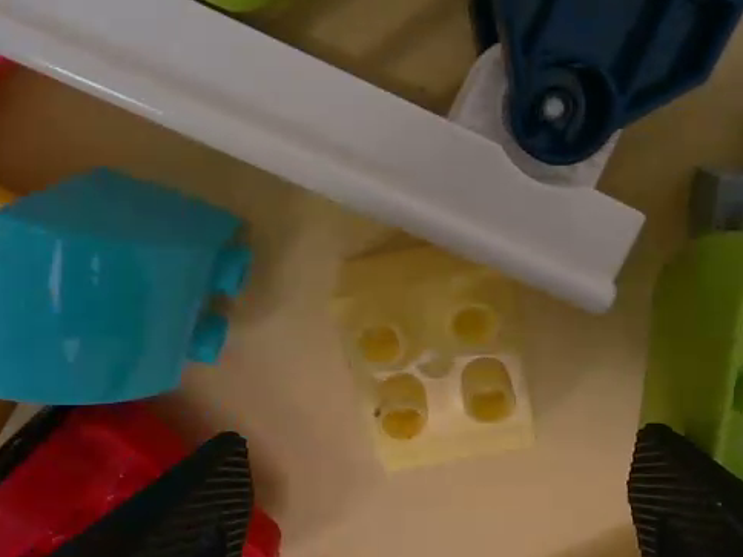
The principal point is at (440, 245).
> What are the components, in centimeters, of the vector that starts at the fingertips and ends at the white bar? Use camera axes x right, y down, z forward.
(-2.0, -4.7, -1.7)
